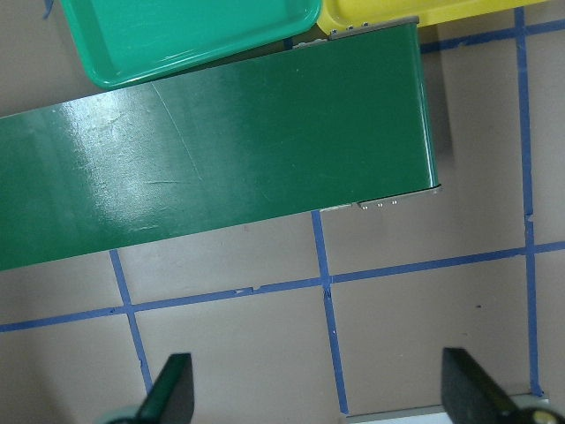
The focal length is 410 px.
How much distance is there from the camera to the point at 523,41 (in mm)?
423

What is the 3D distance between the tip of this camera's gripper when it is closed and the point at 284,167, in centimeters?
25.3

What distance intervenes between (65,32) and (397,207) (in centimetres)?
41.1

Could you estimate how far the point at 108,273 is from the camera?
50.2 cm

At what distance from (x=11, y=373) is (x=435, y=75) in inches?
25.27

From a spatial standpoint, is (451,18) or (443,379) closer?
(443,379)

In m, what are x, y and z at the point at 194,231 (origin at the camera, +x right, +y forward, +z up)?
(-0.089, 0.407, -0.020)

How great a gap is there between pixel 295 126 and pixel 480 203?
0.236 meters

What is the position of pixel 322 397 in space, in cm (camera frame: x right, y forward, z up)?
(4.9, 52.8, -23.9)

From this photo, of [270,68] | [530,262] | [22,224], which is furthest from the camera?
[530,262]

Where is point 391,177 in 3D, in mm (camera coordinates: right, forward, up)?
(101, 387, 33)

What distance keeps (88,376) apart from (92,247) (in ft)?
0.741

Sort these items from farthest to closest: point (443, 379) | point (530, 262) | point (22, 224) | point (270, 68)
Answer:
point (530, 262), point (22, 224), point (270, 68), point (443, 379)

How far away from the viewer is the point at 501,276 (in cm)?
48.1

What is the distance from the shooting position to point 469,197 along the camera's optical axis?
46.2cm

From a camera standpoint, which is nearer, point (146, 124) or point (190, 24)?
point (146, 124)

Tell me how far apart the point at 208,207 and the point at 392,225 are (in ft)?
0.695

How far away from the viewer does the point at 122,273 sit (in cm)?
50.1

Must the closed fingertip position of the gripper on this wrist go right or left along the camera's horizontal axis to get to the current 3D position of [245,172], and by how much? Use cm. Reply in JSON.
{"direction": "left", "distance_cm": 4.9}

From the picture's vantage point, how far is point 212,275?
0.496 metres

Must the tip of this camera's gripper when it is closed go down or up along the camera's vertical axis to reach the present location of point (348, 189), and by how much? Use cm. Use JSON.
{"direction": "up", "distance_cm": 7.9}

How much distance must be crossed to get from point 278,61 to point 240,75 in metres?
0.037

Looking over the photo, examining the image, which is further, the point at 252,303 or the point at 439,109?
the point at 252,303

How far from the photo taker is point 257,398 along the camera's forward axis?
1.748 ft

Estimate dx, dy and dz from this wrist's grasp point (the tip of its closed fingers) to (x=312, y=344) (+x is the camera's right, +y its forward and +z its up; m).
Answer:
(0.023, 0.351, -0.107)

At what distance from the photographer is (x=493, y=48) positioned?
425mm

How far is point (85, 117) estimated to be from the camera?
1.288 feet
